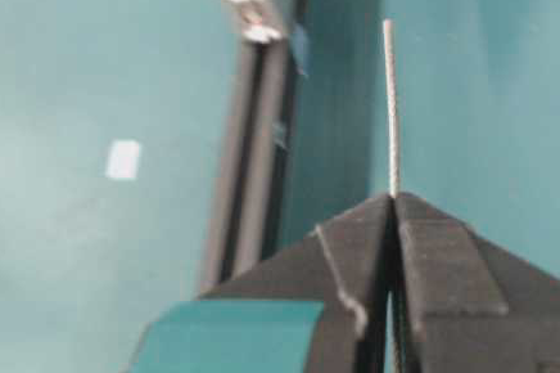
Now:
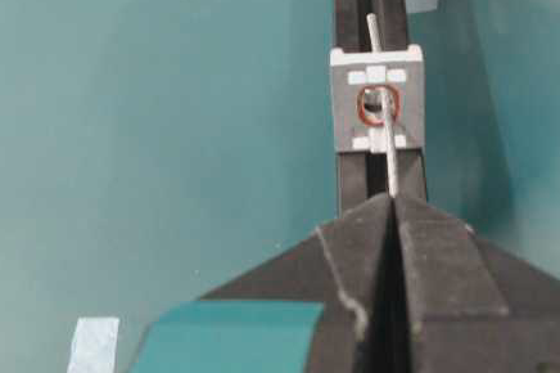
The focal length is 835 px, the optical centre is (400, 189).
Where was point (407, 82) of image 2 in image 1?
[266, 0]
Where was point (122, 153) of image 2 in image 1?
[149, 48]
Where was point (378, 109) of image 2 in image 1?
[259, 16]
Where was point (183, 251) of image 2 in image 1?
[176, 105]
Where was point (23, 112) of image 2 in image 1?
[95, 25]
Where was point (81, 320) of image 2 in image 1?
[118, 144]
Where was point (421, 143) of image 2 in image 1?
[289, 35]
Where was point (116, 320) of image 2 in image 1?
[136, 144]
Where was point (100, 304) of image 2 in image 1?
[129, 135]
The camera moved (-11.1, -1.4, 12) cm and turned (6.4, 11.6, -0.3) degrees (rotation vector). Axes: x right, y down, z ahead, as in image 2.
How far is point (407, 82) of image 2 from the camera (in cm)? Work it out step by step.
Same point in image 1: (266, 0)
Lens distortion: small
With the camera's turn undone = (266, 0) rotated by (-6.4, -11.6, 0.3) degrees = (89, 88)
Parallax in x = 89 - 407 = -318 px
Pixels from centre = 89 - 400 = -311 px
Depth = (focal length · move right - pixels from centre · move ahead) / parallax = (835 · (-11.1) - (-311) · 12) / (-318) = (-9268.5 - (-3732)) / (-318) = -5536.5 / (-318) = 17.4 cm
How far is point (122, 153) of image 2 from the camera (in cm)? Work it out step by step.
Same point in image 1: (149, 48)
Lens distortion: small
With the camera's turn undone = (149, 48) rotated by (-6.4, -11.6, 0.3) degrees = (-45, 133)
Parallax in x = -45 - 122 = -167 px
Pixels from centre = -45 - 400 = -445 px
Depth = (focal length · move right - pixels from centre · move ahead) / parallax = (835 · (-11.1) - (-445) · 12) / (-167) = (-9268.5 - (-5340)) / (-167) = -3928.5 / (-167) = 23.5 cm
